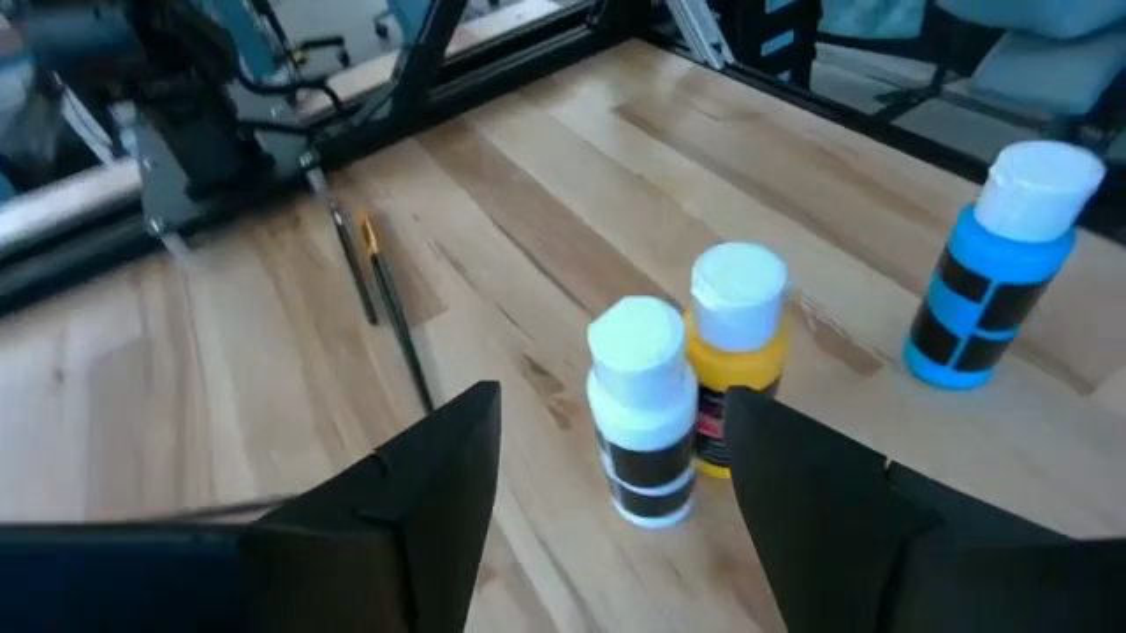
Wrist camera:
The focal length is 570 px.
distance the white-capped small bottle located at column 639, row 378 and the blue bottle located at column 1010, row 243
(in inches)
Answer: 5.3
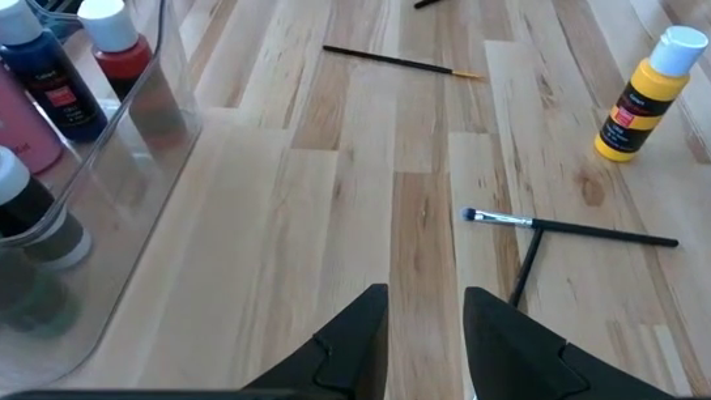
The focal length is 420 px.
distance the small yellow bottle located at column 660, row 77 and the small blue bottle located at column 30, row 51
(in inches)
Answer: 16.2
